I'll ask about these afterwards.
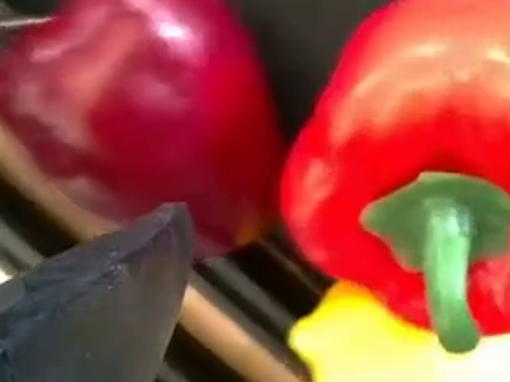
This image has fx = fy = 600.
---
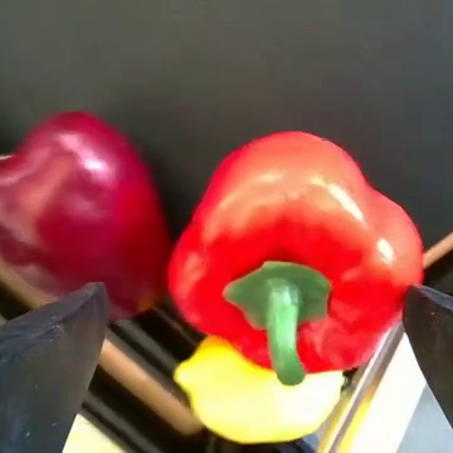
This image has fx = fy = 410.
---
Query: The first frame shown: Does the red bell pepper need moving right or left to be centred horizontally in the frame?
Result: left
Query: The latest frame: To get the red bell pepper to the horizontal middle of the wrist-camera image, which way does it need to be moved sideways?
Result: left
